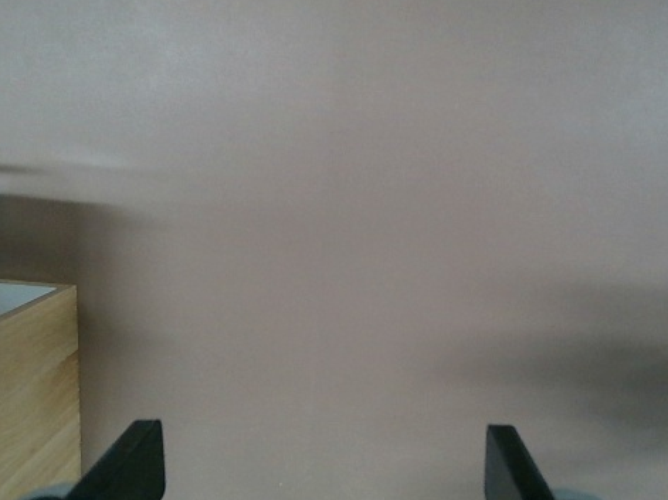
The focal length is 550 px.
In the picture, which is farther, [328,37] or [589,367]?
[589,367]

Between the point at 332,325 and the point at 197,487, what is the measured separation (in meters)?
0.260

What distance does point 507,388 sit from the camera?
0.601m

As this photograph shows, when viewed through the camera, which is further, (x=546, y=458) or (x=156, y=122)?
(x=546, y=458)

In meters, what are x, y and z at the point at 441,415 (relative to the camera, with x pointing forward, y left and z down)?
(0.614, -0.121, 0.186)

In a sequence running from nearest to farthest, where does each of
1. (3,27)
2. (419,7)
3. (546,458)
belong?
1. (419,7)
2. (3,27)
3. (546,458)

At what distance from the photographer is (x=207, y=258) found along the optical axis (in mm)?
596

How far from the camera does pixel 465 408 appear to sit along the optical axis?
61.0 cm

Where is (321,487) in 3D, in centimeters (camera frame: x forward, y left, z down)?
(64.5, 1.4, 27.7)

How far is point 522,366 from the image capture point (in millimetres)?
594

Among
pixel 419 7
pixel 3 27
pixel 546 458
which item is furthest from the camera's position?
pixel 546 458

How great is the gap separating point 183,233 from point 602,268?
445 mm

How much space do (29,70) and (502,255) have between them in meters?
0.524

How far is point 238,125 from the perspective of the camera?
563mm

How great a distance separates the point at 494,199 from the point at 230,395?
36.3 centimetres

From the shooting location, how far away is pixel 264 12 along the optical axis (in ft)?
1.763

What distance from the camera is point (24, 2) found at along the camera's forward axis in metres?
0.554

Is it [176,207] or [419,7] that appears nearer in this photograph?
[419,7]

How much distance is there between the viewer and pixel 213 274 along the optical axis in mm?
600

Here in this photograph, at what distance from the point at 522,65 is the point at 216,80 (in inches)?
12.06

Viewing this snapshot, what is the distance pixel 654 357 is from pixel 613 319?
0.065 meters

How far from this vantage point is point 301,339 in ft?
1.993

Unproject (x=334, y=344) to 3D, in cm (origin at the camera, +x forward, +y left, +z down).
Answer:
(60.6, -0.1, 10.4)
